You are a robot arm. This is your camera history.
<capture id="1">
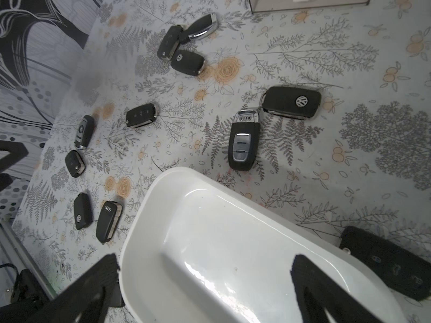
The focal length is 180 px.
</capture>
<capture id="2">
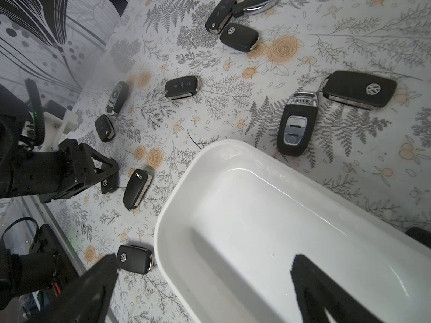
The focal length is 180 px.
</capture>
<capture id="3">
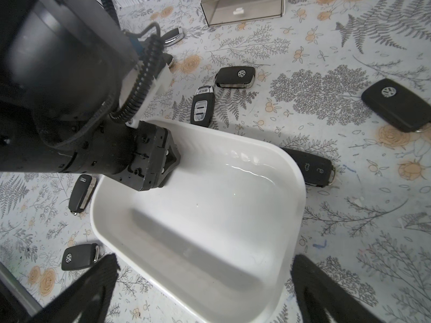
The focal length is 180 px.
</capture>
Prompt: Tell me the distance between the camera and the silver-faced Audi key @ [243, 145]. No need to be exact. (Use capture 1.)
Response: Its depth is about 24 cm.

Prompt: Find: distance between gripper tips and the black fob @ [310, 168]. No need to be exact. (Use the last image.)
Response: The gap is 17 cm.

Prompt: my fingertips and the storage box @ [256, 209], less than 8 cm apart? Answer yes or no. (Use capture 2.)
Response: no

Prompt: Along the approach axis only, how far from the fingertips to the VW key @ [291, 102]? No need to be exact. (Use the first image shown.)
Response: Approx. 17 cm.

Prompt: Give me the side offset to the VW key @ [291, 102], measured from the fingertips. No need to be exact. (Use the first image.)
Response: Looks like 11 cm to the right.

